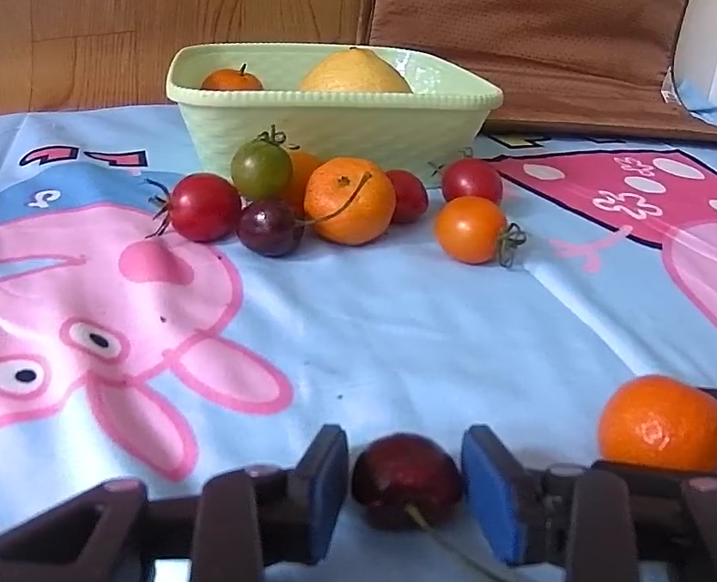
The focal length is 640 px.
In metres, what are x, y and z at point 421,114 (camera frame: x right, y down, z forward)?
(0.029, -0.083, 0.293)

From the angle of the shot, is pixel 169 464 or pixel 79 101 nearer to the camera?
pixel 169 464

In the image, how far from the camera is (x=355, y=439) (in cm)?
17.2

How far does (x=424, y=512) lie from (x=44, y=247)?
0.193 metres

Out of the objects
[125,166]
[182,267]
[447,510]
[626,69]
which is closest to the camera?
[447,510]

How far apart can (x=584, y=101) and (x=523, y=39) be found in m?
0.084

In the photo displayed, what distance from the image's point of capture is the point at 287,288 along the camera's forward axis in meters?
0.234

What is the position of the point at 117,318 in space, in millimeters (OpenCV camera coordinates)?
(-83, 9, 208)

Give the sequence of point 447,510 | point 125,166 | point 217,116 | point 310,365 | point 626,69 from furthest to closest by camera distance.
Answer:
1. point 626,69
2. point 125,166
3. point 217,116
4. point 310,365
5. point 447,510

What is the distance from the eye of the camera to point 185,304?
0.715ft

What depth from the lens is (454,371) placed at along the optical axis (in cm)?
20.1

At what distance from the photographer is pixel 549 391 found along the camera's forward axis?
0.642 ft

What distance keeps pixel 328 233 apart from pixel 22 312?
124 millimetres

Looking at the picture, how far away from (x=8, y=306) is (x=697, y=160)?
0.467 m

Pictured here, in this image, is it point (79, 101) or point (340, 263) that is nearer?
point (340, 263)

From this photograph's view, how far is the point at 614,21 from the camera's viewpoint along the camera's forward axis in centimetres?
58.2

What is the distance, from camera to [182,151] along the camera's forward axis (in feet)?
1.183

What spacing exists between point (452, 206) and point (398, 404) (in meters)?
0.104

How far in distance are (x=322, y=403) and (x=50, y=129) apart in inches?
12.12

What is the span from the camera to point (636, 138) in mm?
475

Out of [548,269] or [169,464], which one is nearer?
[169,464]

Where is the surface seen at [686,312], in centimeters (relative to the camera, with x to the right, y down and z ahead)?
(13.7, 0.9, 24.4)

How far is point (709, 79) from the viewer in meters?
0.689
